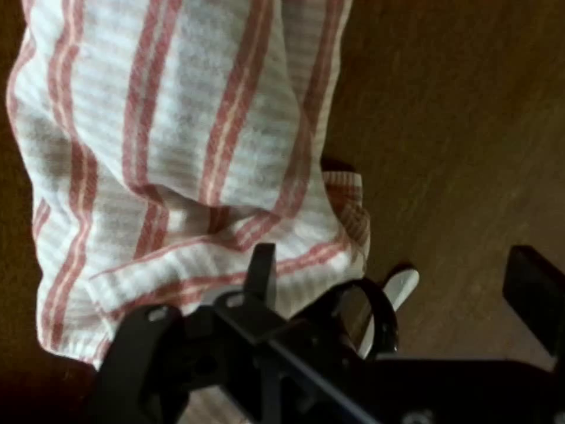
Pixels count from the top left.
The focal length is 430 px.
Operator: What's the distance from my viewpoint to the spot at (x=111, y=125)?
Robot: 6.1 in
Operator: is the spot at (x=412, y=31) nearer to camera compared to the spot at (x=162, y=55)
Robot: no
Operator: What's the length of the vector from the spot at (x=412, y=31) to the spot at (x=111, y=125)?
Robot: 6.0 in
